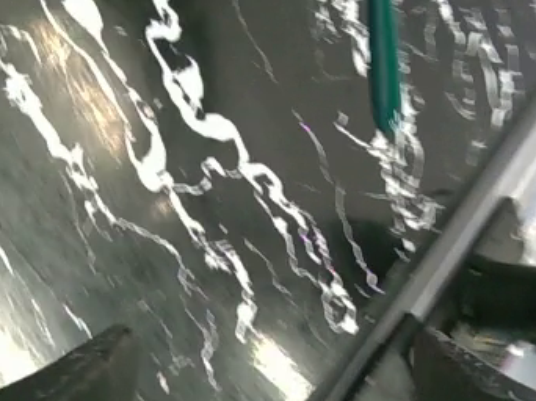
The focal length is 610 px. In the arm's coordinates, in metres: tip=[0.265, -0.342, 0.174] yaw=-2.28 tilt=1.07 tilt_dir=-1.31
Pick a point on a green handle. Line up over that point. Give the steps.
Green handle: at (384, 69)
Going straight down, the gripper lands at: (14, 289)
Error right in the picture ≈ 0.156 m
Error up in the picture ≈ 0.109 m
Picture right, in the arm's axes = (cos(yaw), sin(yaw)) = (cos(-2.28), sin(-2.28)) = (-0.651, -0.759)
Picture up, in the arm's axes = (-sin(yaw), cos(yaw)) = (0.759, -0.651)
Move = error right · picture right + error up · picture up = 0.156 · (-0.651, -0.759) + 0.109 · (0.759, -0.651) = (-0.019, -0.189) m
New position = tip + move = (0.265, -0.342) + (-0.019, -0.189) = (0.246, -0.531) m
Length of the move = √((-0.019)² + (-0.189)²) = 0.190 m
Lined up to begin with (within 0.02 m)? 0.190 ≥ 0.02, so no
